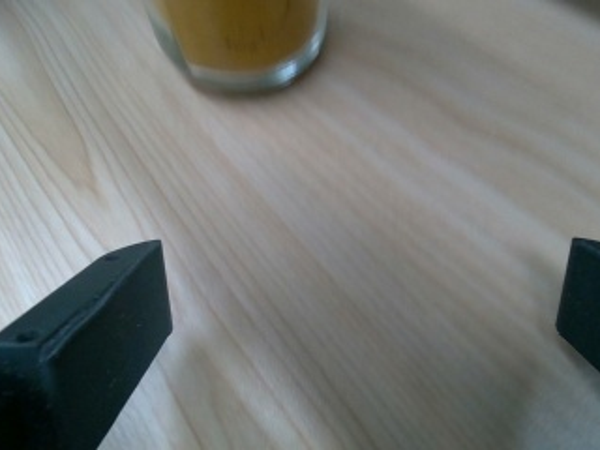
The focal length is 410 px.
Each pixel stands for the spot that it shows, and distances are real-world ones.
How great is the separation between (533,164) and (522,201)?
0.059 ft

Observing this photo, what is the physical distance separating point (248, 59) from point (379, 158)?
0.059 m

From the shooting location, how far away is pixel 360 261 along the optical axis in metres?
0.125

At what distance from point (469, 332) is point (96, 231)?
11.9 cm

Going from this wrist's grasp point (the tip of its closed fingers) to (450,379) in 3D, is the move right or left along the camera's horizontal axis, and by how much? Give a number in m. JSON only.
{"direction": "right", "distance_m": 0.025}

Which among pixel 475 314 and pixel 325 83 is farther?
pixel 325 83

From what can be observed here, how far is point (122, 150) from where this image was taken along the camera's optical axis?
0.495 ft

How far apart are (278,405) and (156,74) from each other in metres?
0.139

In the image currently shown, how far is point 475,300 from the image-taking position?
11.7 cm

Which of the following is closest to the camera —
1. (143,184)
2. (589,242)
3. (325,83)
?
(589,242)

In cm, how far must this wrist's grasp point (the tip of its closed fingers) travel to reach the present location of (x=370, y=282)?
1.6

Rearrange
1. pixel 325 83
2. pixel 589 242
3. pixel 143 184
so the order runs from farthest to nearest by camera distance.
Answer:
pixel 325 83 → pixel 143 184 → pixel 589 242

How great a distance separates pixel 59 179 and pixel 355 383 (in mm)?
120

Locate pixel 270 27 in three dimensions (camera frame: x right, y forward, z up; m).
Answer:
(-0.010, 0.140, 0.068)

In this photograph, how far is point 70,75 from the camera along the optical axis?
0.173 metres

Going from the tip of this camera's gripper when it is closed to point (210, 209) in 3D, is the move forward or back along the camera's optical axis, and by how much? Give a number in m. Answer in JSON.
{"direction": "forward", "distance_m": 0.025}

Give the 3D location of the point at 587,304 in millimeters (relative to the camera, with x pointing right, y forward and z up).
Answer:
(58, 78, -16)

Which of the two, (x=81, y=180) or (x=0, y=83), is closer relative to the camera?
(x=81, y=180)

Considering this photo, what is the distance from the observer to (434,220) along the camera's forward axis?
0.430 ft

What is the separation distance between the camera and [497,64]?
168mm

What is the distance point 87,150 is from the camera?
152 millimetres

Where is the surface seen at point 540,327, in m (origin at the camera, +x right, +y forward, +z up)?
(0.069, 0.112, -0.029)

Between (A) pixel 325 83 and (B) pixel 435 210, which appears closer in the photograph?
(B) pixel 435 210

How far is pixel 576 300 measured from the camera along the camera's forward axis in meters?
0.081

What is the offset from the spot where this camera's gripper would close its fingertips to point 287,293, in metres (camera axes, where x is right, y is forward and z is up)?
(-0.019, 0.009, -0.014)

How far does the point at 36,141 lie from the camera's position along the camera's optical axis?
0.508 ft

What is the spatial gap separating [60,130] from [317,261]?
11.0cm
